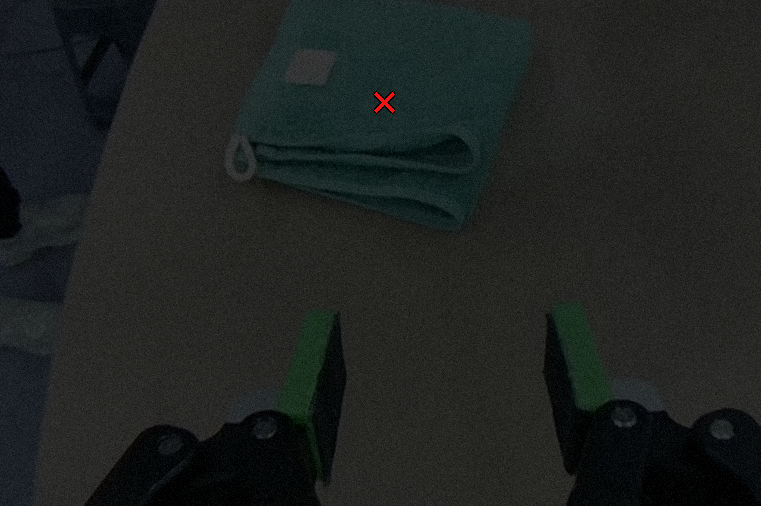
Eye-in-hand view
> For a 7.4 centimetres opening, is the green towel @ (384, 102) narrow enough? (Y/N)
N
